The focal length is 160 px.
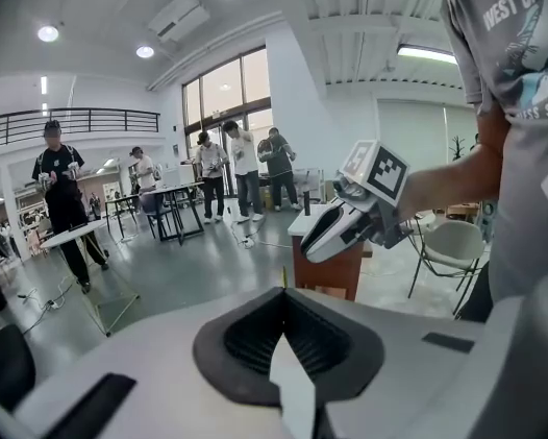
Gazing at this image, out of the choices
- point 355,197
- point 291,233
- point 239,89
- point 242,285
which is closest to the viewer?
point 355,197

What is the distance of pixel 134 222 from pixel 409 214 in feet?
16.249

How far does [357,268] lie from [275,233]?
1.441 m

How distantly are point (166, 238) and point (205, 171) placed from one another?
1.238 metres

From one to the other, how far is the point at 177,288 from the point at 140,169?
2.707 m

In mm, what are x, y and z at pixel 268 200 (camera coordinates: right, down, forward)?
(-125, -403, 3349)

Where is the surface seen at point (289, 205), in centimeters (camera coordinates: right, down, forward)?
(33.0, -29.8, 342.1)

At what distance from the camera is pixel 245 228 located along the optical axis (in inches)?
93.66

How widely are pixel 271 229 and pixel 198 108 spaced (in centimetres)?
504.2

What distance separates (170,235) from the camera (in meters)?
2.313

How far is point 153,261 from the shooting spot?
1.591 metres

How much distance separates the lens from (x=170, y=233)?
7.805 feet

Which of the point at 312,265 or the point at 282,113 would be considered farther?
the point at 282,113

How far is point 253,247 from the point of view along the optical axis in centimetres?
182.8

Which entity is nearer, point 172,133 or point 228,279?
point 228,279

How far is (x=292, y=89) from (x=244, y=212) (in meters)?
2.994

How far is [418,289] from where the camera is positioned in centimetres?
107.8

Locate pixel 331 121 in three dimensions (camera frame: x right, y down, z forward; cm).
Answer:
(123.8, -212.6, 293.1)

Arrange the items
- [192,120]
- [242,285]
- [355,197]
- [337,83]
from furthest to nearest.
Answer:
[192,120] → [337,83] → [242,285] → [355,197]

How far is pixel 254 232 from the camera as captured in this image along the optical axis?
7.405 feet

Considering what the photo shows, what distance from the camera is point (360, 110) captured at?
2.634 metres

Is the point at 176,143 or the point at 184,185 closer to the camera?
the point at 184,185

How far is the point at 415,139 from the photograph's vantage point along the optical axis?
96.26 inches
